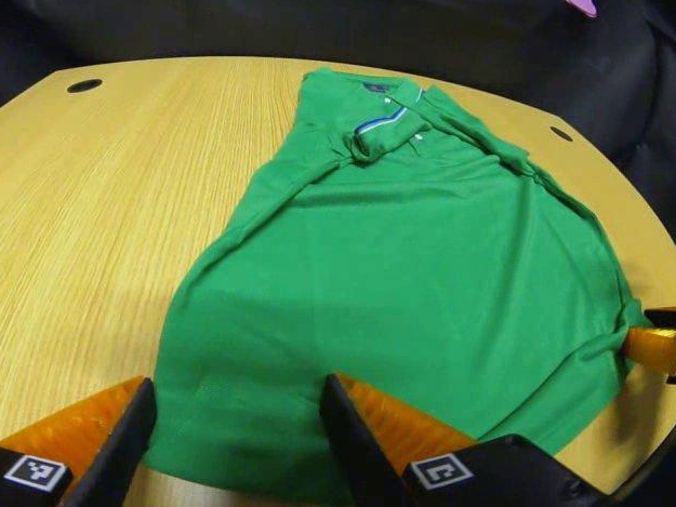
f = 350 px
**distance camera the spot at pixel <429, 263>
Use cm. Format: JSON**
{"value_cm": 21.0}

**distance camera the spot at pixel <339, 395>
Use cm. Format: JSON**
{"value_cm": 12.7}

**distance camera the spot at pixel <455, 179>
Use cm. Format: JSON**
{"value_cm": 27.9}

**distance camera the spot at pixel <209, 139>
Use cm. Format: JSON**
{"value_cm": 26.8}

**distance camera the spot at pixel <516, 232>
Use cm. Format: JSON**
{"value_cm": 24.8}

**distance camera the spot at pixel <195, 336>
Use cm. Format: JSON**
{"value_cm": 14.5}

